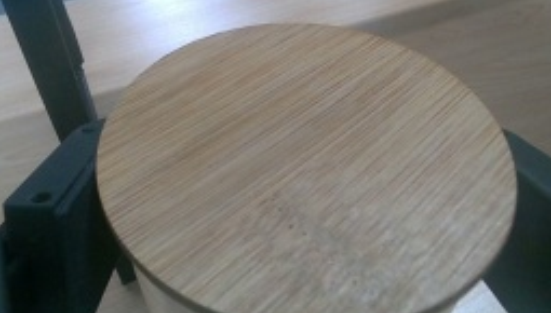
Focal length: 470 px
Please tell me whether point (418, 93) or point (104, 87) is farther from the camera. Point (104, 87)
Okay, point (210, 26) versus point (16, 270): which one's closer to the camera? Point (16, 270)
Is point (163, 29) out past 6.8 inches from the camera? Yes
Tell me the distance from the viewpoint to point (152, 169). (Unit: inches) Approximately 2.4 inches
